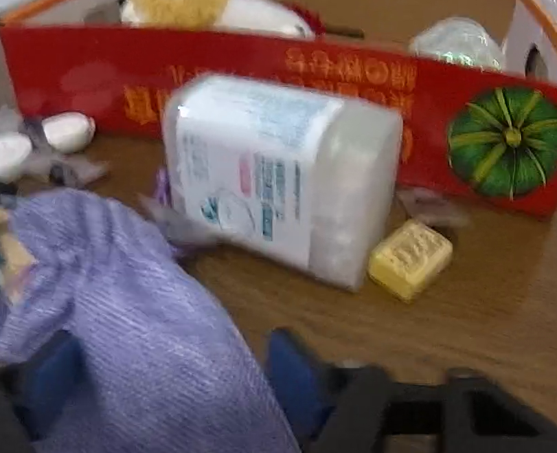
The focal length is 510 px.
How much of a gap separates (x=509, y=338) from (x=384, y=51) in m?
0.131

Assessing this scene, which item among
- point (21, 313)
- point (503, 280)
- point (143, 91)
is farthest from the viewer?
point (143, 91)

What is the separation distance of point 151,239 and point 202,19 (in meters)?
0.161

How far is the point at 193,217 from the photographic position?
8.39 inches

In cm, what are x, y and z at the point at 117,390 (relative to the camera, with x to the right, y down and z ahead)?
(-4.3, 4.6, 13.2)

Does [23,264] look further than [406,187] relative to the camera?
No

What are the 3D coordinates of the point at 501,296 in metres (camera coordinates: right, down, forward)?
(0.097, 0.029, 0.204)

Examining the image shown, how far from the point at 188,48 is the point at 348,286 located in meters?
0.138

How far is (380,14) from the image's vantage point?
419mm

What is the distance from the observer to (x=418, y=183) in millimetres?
255

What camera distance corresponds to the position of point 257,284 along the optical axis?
0.205 m

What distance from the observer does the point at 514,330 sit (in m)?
0.189

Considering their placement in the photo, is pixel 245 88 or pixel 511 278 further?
pixel 511 278

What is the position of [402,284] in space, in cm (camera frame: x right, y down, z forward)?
(4.9, 2.2, 19.6)

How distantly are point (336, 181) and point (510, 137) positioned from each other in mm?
110

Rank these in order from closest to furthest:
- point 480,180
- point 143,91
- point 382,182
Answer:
point 382,182 < point 480,180 < point 143,91

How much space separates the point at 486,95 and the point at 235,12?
0.518ft

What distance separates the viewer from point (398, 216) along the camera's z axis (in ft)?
0.791

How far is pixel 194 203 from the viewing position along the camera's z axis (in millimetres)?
207

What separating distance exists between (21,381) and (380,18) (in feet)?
1.387

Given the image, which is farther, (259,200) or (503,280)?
(503,280)

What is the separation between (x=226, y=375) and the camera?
0.432ft

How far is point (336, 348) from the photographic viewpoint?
18.2cm
